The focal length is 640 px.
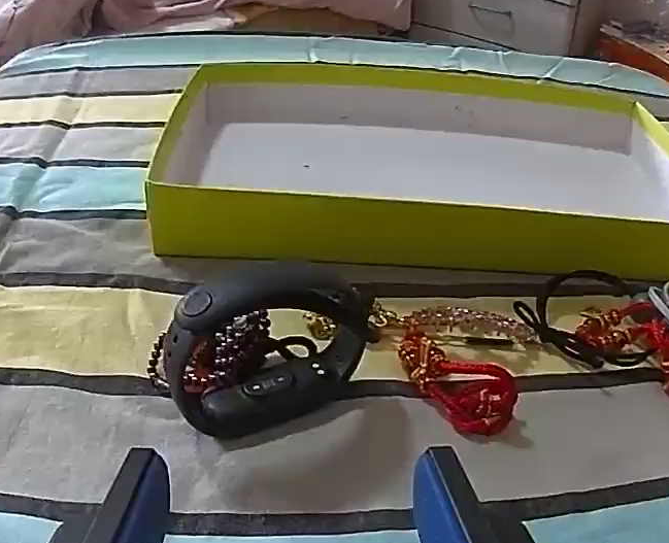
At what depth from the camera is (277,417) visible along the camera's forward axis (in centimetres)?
19.3

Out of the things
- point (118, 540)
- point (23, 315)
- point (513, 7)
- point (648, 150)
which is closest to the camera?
point (118, 540)

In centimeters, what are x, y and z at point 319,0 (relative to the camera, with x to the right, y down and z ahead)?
(-2.4, -50.7, 110.9)

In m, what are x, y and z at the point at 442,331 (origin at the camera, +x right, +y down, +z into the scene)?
(0.041, 0.022, 0.235)

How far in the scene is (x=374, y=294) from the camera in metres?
0.25

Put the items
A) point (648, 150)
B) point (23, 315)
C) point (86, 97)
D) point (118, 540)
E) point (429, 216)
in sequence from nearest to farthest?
1. point (118, 540)
2. point (23, 315)
3. point (429, 216)
4. point (648, 150)
5. point (86, 97)

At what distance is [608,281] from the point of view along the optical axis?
0.826 ft

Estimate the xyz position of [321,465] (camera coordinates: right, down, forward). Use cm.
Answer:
(-0.4, 5.8, 18.3)

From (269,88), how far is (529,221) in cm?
18.6

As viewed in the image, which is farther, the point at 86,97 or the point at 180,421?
the point at 86,97

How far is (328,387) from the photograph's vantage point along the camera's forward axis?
20.1cm

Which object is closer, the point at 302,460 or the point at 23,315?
the point at 302,460

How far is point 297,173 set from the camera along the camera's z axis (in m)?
0.32

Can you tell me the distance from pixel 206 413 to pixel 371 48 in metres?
0.38

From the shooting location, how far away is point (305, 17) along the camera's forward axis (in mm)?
1124

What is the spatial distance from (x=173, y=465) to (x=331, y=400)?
5.6 cm

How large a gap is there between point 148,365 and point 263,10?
0.97 meters

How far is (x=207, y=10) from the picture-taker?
3.161 feet

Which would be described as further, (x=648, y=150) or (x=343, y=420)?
(x=648, y=150)

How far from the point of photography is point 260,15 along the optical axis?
103.7 centimetres

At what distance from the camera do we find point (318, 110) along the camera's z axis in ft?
1.21

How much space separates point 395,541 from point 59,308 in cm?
14.9

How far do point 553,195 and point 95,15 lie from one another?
738 millimetres
